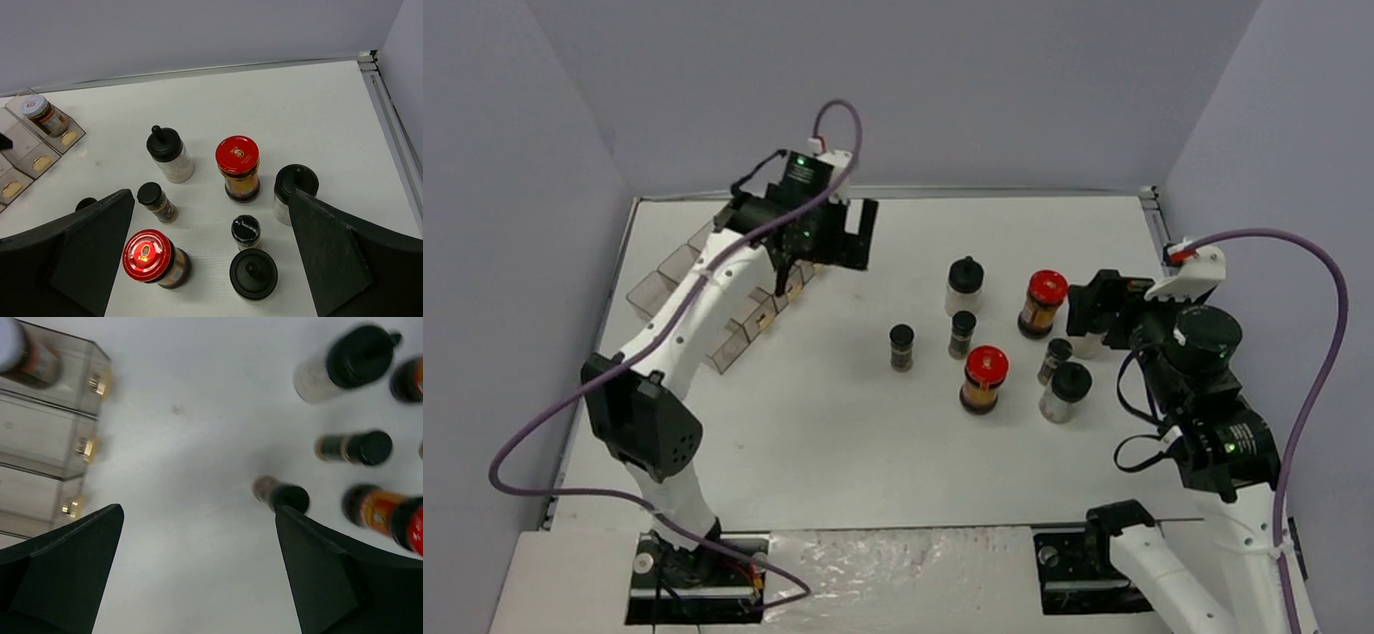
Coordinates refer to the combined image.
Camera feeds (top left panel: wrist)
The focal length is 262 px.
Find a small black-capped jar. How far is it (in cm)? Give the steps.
Pixel: (246, 232)
Endpoints: (232, 234), (260, 228)
Apparent span = √((260 - 232)² + (234 - 228)²) = 29 px
Actual span ≈ 4.0 cm
Distance = focal length × actual span / apparent span = 262 × 4.0 / 29 = 36.1 cm
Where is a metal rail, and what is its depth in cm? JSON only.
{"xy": [390, 125], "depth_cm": 54.5}
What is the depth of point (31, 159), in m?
0.57
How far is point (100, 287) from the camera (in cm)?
10.8
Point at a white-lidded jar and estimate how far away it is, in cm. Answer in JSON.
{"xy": [40, 114], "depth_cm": 59.7}
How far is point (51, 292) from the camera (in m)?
0.08
